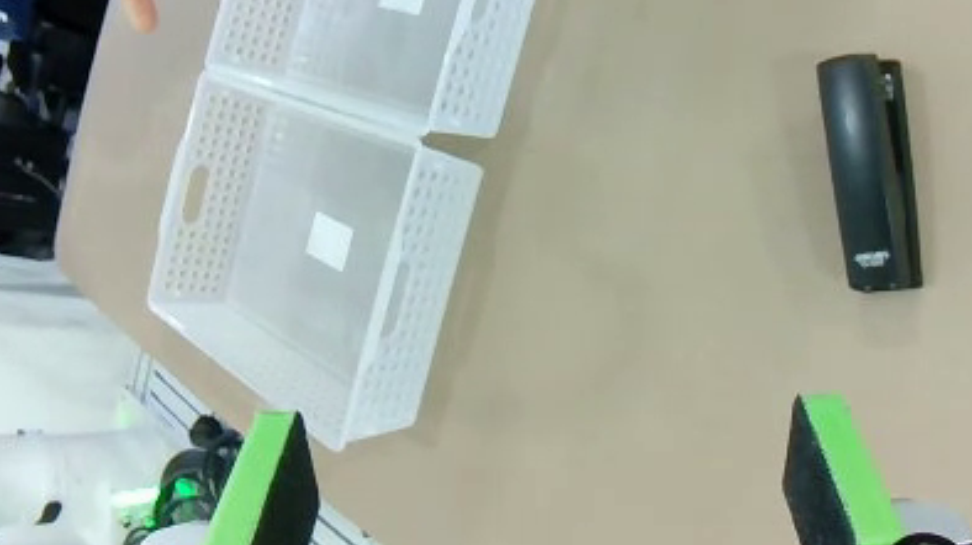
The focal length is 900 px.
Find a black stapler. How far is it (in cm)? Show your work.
Location: (862, 85)
Edge pixels: (857, 54), (884, 289)
Size in the image = sqrt((884 - 857)**2 + (289 - 54)**2) = 237 px
Physical size ~ 11.4 cm
Depth = focal length * physical size / size in the image = 900 * 11.4 / 237 = 43.3 cm
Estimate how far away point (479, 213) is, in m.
0.609
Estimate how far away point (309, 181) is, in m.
0.726
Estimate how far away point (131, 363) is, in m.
2.169
